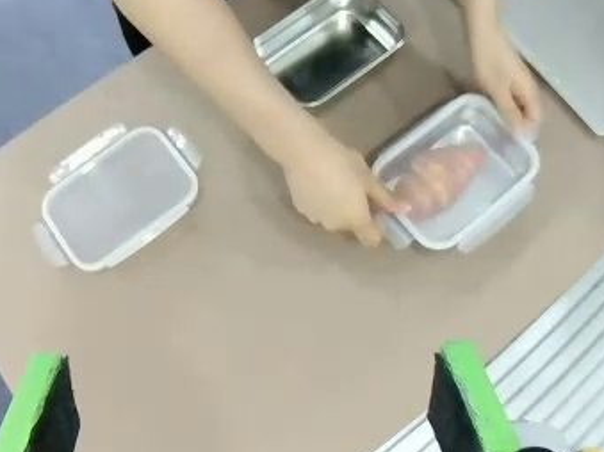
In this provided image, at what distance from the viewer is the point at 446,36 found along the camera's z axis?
865mm

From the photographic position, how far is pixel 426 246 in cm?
72.9

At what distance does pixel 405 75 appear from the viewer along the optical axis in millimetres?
846

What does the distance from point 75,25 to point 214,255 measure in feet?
4.782

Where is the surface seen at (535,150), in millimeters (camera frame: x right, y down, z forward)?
(284, -88, 746)

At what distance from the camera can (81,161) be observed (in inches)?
31.24

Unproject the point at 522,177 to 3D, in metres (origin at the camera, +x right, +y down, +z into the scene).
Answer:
(0.265, -0.056, 0.744)

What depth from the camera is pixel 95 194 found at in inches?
30.91

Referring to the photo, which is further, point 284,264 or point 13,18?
point 13,18

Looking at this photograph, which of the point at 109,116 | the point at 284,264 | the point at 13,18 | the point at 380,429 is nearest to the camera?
the point at 380,429

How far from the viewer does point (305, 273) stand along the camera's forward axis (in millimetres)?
764

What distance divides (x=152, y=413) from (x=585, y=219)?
58.7 cm

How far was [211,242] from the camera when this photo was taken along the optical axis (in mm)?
775

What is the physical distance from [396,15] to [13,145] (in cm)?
56.4

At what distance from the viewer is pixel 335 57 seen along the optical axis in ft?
2.797

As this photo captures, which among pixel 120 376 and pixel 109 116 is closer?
pixel 120 376

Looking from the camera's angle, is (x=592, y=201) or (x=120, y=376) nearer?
(x=120, y=376)

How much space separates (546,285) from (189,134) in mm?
489

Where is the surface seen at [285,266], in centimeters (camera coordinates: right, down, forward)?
(-1.9, 4.8, 76.7)

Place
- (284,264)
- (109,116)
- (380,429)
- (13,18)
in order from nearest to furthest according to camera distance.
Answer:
1. (380,429)
2. (284,264)
3. (109,116)
4. (13,18)

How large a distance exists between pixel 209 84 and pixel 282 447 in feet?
1.337

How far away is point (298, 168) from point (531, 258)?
1.060 feet

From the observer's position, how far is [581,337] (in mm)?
874
